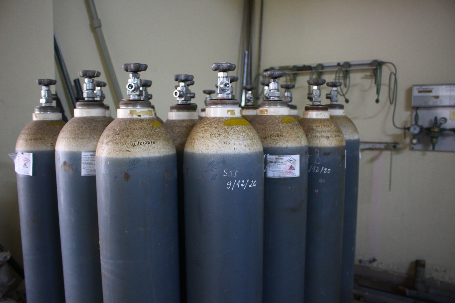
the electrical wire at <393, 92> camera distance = 2.6 metres.
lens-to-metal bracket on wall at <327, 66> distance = 2.8 metres.
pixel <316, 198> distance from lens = 1.6 metres.
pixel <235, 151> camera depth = 1.2 metres.
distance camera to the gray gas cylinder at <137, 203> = 1.2 metres.
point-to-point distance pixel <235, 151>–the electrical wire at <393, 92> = 1.7 metres.
